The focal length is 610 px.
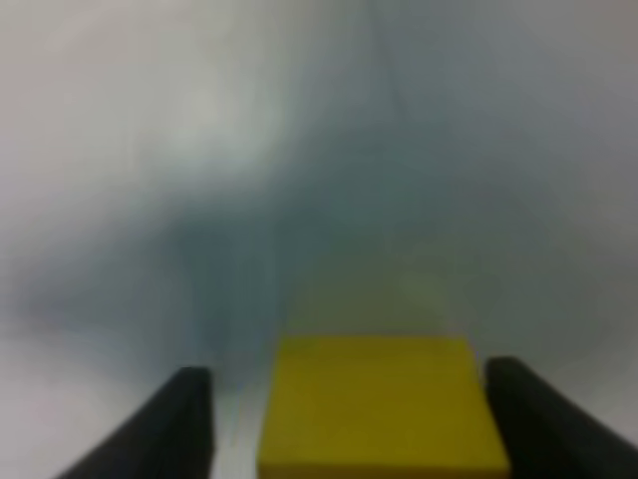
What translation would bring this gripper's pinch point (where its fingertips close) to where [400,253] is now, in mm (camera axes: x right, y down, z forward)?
(14, -27, 6)

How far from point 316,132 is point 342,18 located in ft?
0.069

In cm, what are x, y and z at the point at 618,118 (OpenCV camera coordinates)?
(5.6, -2.3, 11.7)

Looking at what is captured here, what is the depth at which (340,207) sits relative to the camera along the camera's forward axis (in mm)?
123

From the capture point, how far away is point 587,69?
4.47 inches

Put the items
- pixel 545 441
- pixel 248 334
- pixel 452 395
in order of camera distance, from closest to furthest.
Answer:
pixel 545 441 → pixel 452 395 → pixel 248 334

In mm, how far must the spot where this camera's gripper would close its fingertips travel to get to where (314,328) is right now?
16

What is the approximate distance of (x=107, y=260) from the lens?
128 mm

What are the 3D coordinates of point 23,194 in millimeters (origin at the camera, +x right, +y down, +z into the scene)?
(-60, -9, 123)

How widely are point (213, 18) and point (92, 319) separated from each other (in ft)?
0.224

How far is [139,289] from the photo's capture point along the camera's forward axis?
13.0 centimetres

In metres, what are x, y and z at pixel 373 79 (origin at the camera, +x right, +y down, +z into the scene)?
(0.010, -0.030, 0.115)

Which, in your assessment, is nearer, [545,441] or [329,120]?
[545,441]

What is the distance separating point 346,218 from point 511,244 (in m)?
0.034

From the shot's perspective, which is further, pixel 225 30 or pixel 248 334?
pixel 248 334

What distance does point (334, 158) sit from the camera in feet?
0.393

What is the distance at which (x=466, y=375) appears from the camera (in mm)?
117

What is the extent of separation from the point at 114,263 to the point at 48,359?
1.13 inches

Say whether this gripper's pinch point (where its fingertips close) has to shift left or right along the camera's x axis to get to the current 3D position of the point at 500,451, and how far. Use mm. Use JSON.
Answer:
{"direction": "right", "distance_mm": 27}

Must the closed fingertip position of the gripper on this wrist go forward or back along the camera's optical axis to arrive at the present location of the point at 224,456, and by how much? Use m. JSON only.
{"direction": "forward", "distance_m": 0.023}

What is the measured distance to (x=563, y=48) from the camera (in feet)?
0.369

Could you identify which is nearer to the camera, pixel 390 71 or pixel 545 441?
pixel 545 441

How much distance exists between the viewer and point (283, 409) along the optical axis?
0.107m

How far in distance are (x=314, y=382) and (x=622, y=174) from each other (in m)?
0.072

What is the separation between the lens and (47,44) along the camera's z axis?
4.46 inches

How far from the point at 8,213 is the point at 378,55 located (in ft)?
0.264

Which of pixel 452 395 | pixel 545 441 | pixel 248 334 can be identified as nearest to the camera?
pixel 545 441
